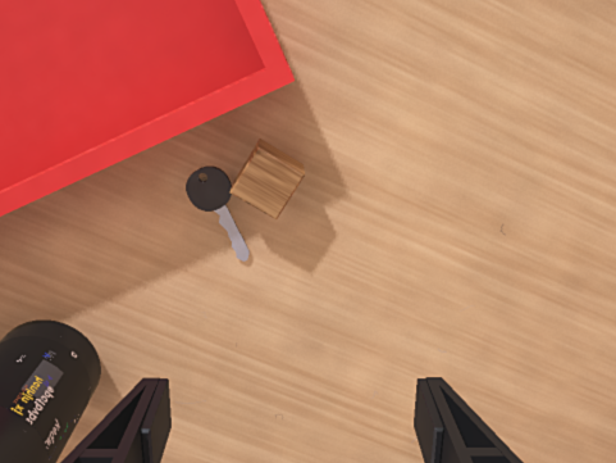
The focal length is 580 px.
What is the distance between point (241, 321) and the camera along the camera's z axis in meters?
0.270

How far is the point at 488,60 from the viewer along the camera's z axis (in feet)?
0.778

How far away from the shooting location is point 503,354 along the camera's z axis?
0.920 feet

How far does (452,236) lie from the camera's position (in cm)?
26.1

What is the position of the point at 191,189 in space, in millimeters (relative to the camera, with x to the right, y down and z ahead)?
(-49, -18, 247)

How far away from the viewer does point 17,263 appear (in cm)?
25.7

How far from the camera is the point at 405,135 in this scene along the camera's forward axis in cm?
24.6

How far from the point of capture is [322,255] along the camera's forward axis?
0.261m

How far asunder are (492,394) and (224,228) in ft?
0.501

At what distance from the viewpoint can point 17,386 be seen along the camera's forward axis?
220 millimetres

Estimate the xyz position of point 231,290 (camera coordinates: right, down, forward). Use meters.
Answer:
(-0.035, 0.026, 0.265)

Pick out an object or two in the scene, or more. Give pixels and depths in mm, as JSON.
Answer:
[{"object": "key", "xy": [217, 202], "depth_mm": 249}, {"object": "cube", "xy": [268, 178], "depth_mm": 227}]
